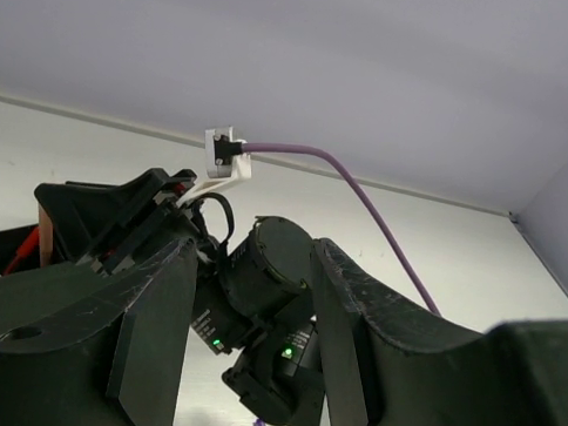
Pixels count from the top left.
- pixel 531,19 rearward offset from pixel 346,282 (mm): 657
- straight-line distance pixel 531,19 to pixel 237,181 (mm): 674
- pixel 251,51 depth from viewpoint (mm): 720
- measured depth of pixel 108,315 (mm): 83
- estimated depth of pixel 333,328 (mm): 99
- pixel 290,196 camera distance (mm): 770
